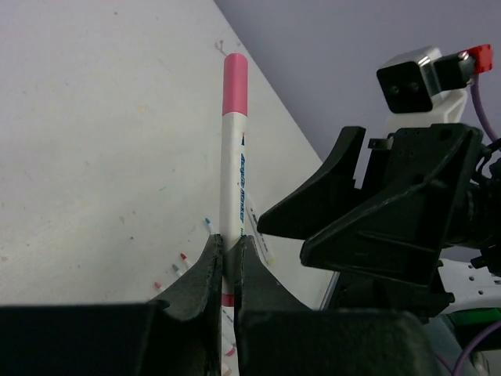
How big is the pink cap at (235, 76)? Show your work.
Actual size ~ 2.9 cm
Endpoints: (234, 111), (236, 53)
Size in pixels = sqrt((236 - 234)**2 + (111 - 53)**2) = 58 px
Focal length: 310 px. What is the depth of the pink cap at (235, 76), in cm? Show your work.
Depth = focal length * actual size / size in pixels = 310 * 2.9 / 58 = 15.5 cm
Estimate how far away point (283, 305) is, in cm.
7.2
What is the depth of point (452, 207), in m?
0.17
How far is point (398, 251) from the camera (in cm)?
18.3
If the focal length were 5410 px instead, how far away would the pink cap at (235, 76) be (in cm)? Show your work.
Depth = focal length * actual size / size in pixels = 5410 * 2.9 / 58 = 270.5 cm
